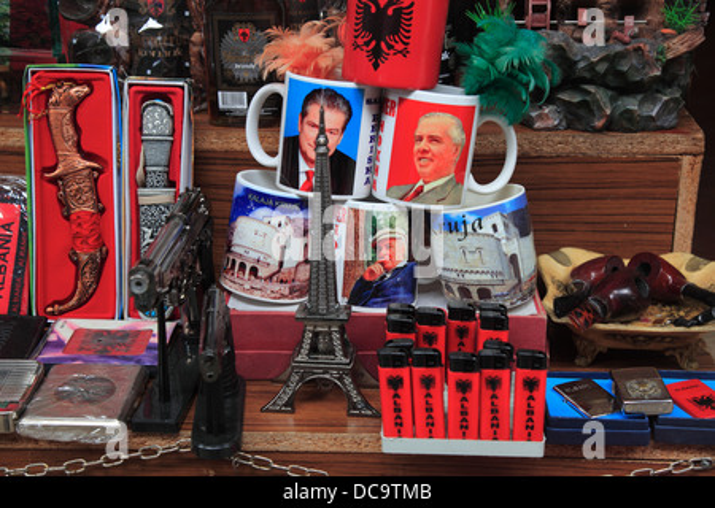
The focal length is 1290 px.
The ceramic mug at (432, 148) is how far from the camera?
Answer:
approx. 108.6 centimeters
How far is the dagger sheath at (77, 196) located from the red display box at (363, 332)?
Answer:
approx. 29.3 centimeters
